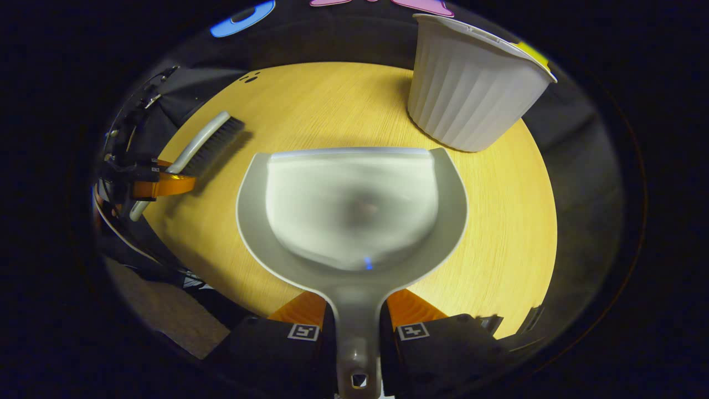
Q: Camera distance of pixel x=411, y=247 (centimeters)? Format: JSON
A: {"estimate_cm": 15.0}
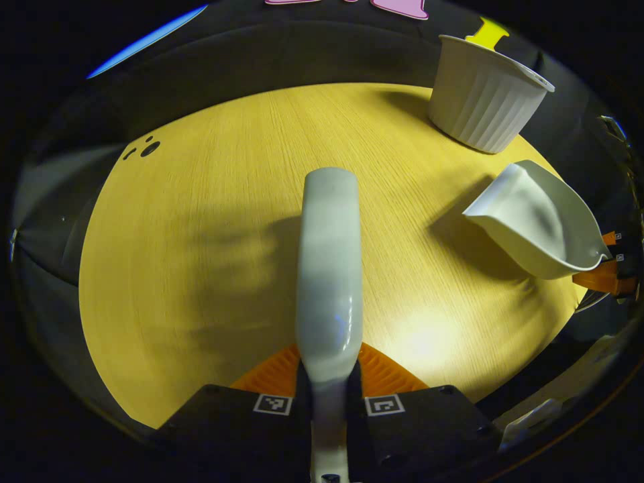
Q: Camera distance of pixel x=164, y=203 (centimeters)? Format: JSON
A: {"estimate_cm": 24.0}
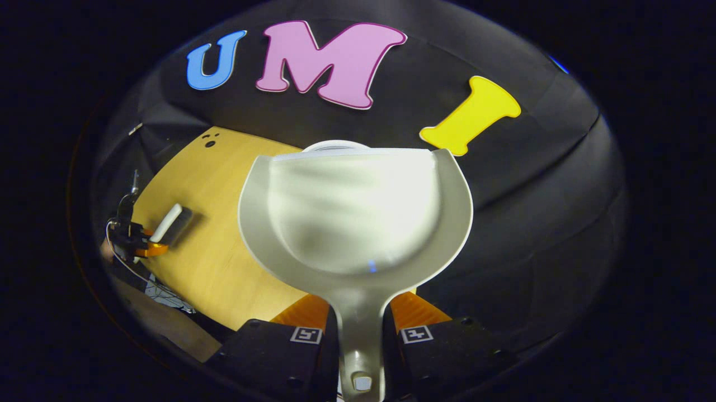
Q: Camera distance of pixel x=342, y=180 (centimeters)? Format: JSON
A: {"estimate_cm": 17.8}
